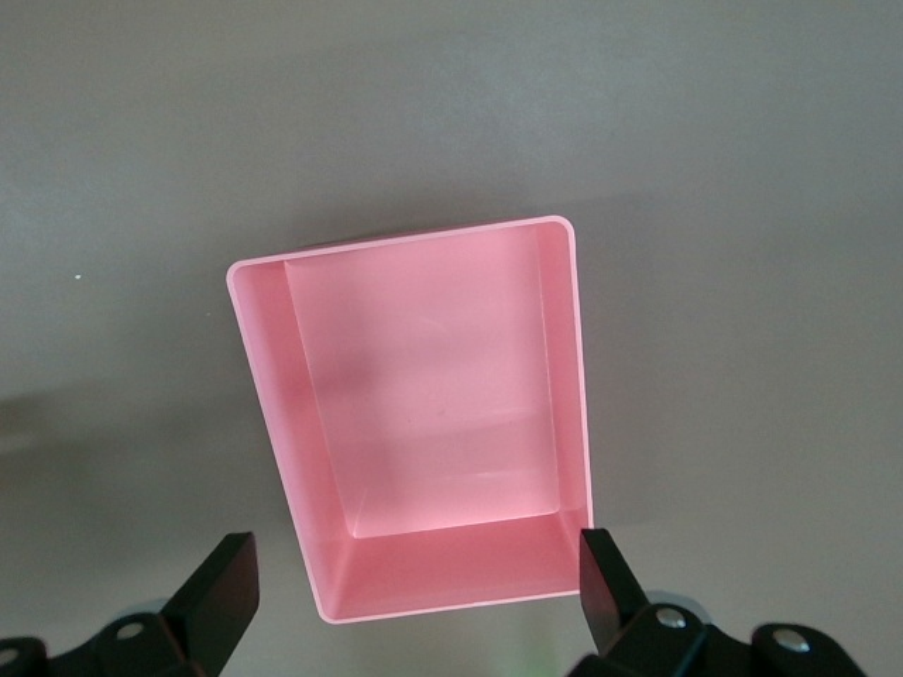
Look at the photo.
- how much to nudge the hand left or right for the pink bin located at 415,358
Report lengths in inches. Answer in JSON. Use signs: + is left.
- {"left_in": 0.8}
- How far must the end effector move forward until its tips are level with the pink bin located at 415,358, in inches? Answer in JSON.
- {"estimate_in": 13.3}
